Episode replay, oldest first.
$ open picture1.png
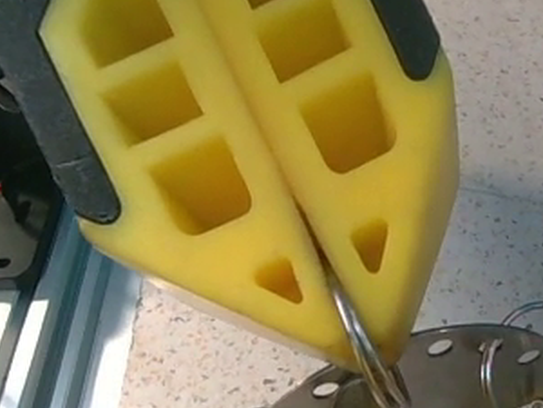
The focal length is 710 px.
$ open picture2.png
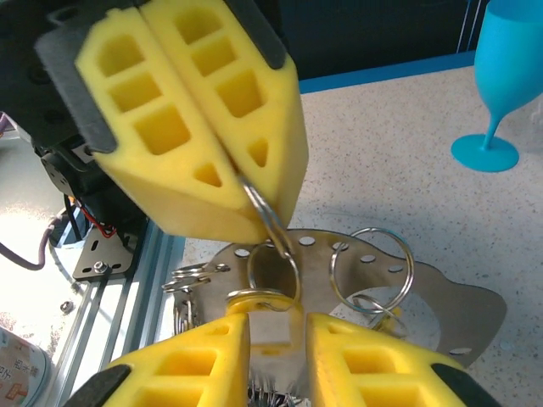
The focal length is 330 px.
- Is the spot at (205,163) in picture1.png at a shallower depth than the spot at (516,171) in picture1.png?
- yes
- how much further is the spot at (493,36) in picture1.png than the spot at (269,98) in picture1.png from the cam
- 38.4 cm
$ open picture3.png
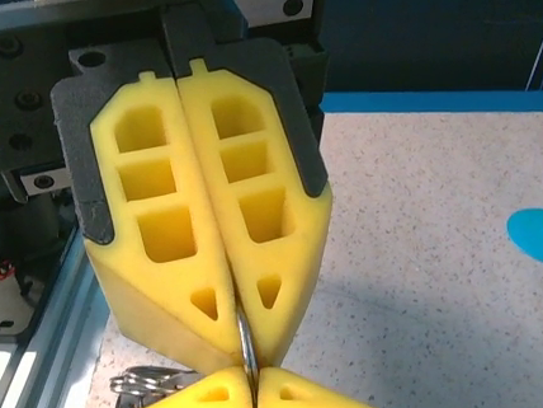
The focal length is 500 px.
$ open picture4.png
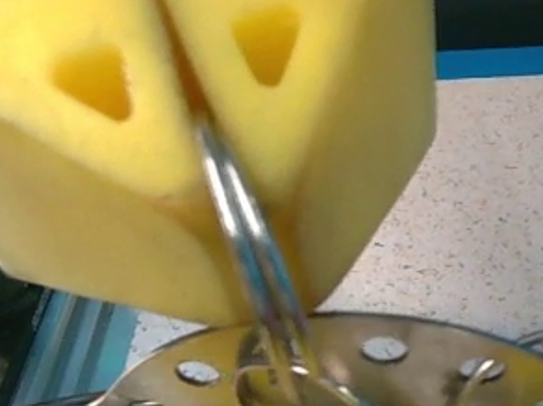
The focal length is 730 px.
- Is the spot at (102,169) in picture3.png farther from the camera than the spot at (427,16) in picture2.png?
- no
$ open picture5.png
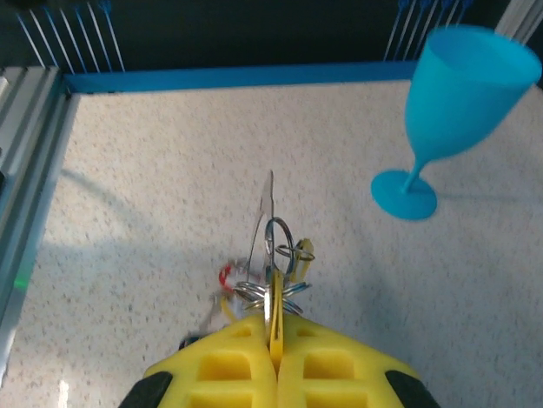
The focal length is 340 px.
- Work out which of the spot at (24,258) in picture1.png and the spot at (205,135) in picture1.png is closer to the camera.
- the spot at (205,135) in picture1.png
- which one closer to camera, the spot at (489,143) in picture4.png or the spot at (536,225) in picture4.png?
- the spot at (536,225) in picture4.png
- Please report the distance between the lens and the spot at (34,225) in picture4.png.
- 6.2 cm
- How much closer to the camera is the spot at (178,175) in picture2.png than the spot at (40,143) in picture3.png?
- 6.2 cm
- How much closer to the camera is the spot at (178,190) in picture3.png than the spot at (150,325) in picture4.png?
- 30.3 cm
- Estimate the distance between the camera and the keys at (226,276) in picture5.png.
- 30.8 cm
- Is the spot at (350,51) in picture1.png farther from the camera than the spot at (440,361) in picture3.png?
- no
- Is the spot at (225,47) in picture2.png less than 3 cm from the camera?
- no
